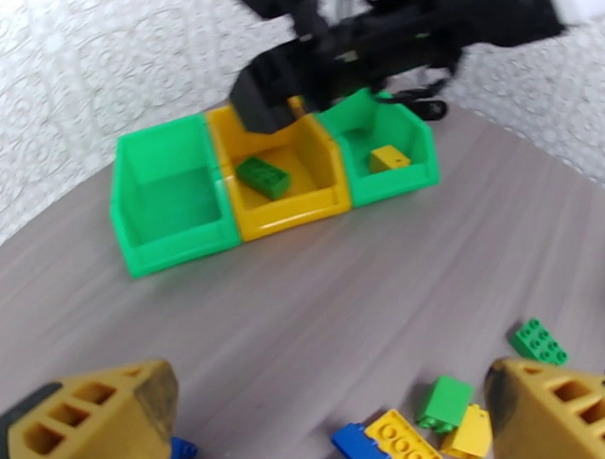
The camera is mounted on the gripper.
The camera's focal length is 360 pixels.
> Depth reading at the yellow brick at 390,159?
Depth: 421 millimeters.
> I'd like to know which is nearer the camera: point 262,384 or point 65,103.
Point 262,384 is nearer the lens.
> Say whether point 299,376 sits closer to the lens than point 65,286 does. True or false?
true
> Give me the direct distance from point 65,286 to the yellow brick at 390,159.
Around 425 millimeters.
> Need depth of point 475,267 from the camera.
The depth is 355 millimeters.
> Where along the depth axis is point 271,380, counting from the camera?
That's 285 millimeters.
> What's the distance from my viewpoint to point 419,14?
Its depth is about 183 millimeters.
